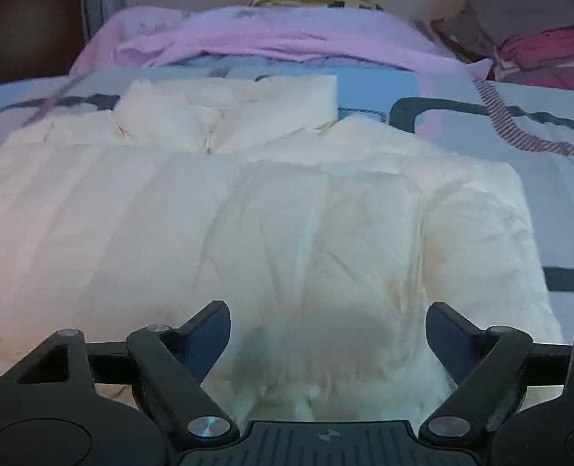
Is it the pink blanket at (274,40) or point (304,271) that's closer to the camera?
point (304,271)

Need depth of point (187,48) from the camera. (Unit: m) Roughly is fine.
approximately 0.61 metres

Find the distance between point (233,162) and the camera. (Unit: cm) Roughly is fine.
approximately 26 centimetres

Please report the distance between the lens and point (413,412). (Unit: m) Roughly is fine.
approximately 0.16 metres

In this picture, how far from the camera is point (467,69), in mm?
approximately 626 millimetres

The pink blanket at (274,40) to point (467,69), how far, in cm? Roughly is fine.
approximately 34 centimetres

